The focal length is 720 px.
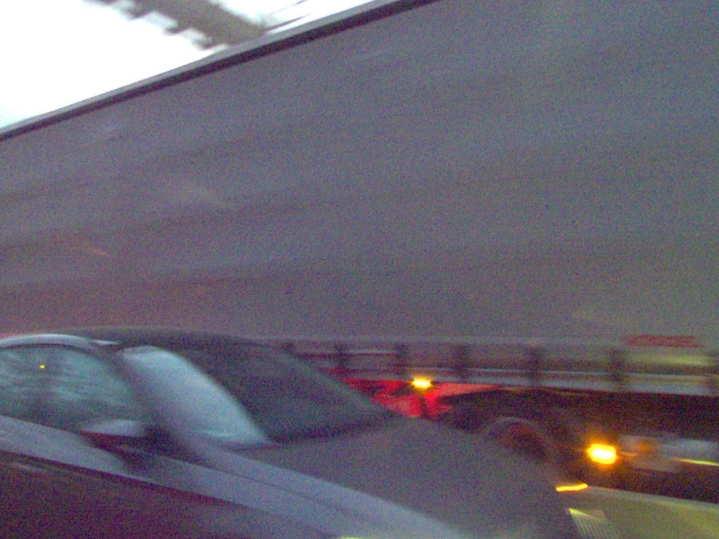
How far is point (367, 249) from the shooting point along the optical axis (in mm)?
6005

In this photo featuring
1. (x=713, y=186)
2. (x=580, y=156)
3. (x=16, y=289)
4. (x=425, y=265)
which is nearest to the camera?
(x=713, y=186)

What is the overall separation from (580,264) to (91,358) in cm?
354

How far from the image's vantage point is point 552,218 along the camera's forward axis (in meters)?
5.24

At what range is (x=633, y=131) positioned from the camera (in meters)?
5.01

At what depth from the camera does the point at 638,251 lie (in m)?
5.01

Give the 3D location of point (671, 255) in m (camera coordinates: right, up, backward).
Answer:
(1.92, 0.08, -4.91)

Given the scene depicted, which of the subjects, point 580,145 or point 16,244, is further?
point 16,244

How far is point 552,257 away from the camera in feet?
17.1

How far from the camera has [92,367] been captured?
5.09 m

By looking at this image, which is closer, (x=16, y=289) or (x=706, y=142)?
(x=706, y=142)

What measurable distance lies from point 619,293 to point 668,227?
483 mm

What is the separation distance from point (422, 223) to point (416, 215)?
0.25ft

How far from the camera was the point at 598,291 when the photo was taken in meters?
5.08

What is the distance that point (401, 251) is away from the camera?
19.2ft

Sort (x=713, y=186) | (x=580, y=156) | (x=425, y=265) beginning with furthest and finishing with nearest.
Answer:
(x=425, y=265)
(x=580, y=156)
(x=713, y=186)

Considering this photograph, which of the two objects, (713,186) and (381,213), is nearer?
(713,186)

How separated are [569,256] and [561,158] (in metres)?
0.65

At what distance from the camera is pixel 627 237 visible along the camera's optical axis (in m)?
4.91

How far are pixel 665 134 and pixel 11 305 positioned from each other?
761 cm

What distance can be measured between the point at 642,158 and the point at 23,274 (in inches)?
282

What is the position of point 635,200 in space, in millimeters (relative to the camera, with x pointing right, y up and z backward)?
(1734, 418, -4994)

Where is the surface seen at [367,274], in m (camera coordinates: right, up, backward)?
(0.05, -0.04, -6.00)
